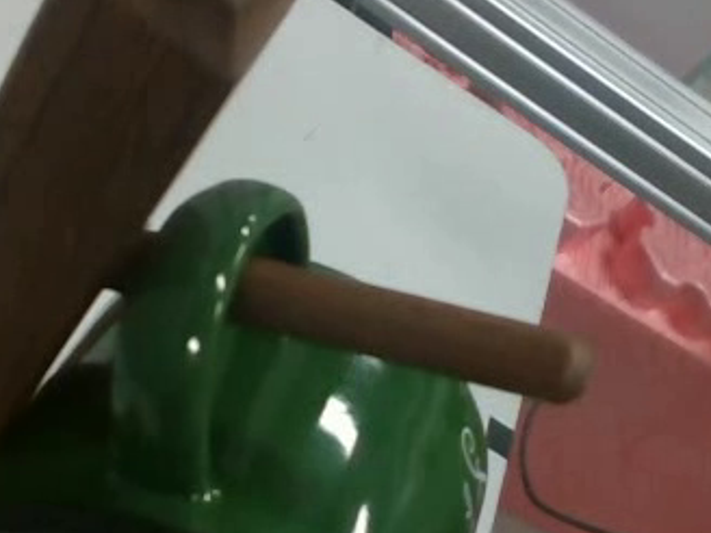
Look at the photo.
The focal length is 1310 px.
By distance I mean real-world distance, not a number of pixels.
(1) What's the spatial distance between pixel column 276, row 386 and pixel column 534, row 393?
Solution: ~0.042 m
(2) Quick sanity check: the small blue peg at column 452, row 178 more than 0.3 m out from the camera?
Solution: I don't see a small blue peg.
(3) Give me the range from the camera to the peg at column 406, row 328.
Solution: ~0.170 m
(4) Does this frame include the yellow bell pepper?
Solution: no
(5) Where along the depth axis is pixel column 586, row 473, counting from the camera?
Solution: ~1.270 m
